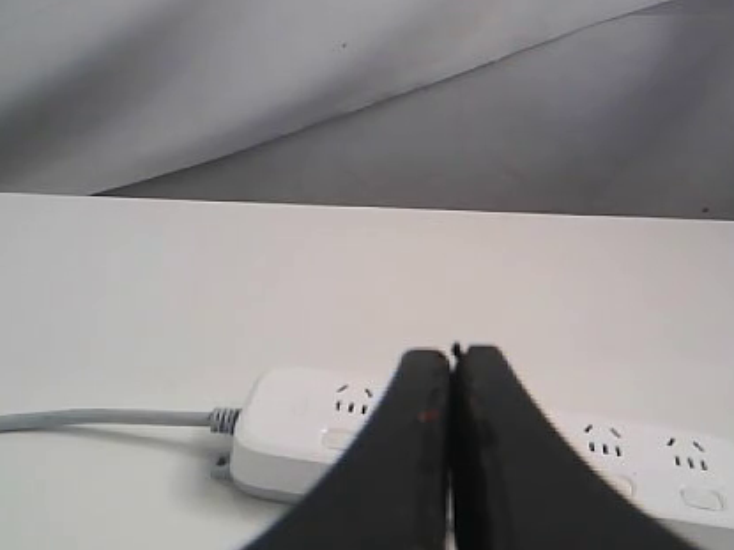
1. Measure point [112, 152] to the power strip at [676, 488], straight line. Give it in cm. Leave out the unit.
55.0
2. Measure point [73, 428] to point [87, 41], straight line. Give it in cm. Leave out the unit.
37.9
3. Measure point [260, 297] to point [99, 444], straight line. Give it in cm. Leave out the unit.
15.4
4. Measure point [623, 142] to point [296, 89], straight line. Give it in cm. Leave out the unit.
31.5
5. Distance to point [296, 89] exceeds distance to point [99, 444] by how much? Give it in cm. Leave out the unit.
32.4
